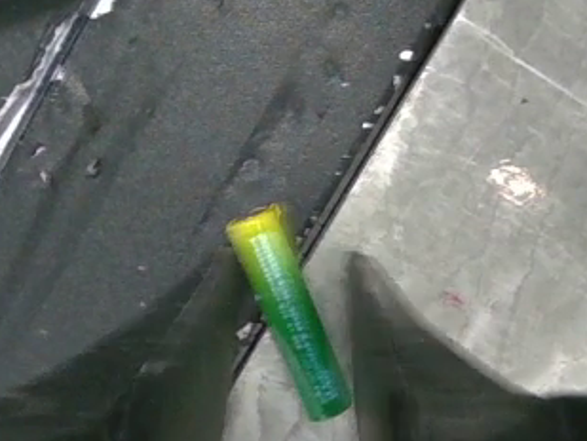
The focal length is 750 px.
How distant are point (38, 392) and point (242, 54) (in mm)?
84

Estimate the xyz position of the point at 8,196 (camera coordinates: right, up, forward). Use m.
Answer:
(-0.058, 0.005, 0.153)

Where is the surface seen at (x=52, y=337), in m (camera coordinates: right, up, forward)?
(-0.050, -0.024, 0.158)

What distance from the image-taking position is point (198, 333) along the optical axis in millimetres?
104

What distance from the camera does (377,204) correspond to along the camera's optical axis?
151 mm

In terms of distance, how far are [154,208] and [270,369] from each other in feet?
0.135

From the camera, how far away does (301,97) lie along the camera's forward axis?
0.148m

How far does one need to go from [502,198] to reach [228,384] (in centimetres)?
6.5

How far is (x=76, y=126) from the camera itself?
151 millimetres

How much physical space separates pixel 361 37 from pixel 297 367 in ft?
0.218

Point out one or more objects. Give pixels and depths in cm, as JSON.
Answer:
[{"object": "black base strip", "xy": [76, 111], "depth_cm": 15.0}]

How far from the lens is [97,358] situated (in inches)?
3.73

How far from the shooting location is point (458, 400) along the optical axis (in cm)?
7.9

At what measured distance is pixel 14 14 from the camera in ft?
0.481

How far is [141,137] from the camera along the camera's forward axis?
0.151 metres
